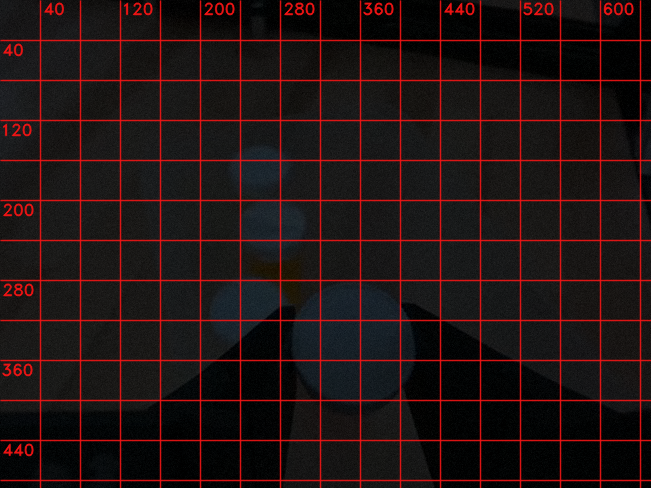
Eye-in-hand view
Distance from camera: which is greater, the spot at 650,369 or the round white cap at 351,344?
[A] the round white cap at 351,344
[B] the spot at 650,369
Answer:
[B]
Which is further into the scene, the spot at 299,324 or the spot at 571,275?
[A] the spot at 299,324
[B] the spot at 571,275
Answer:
[B]
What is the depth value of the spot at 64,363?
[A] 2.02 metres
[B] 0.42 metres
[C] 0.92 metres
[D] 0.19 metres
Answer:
[D]
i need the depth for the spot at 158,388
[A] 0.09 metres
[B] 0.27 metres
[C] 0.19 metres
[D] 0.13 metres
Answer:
[C]
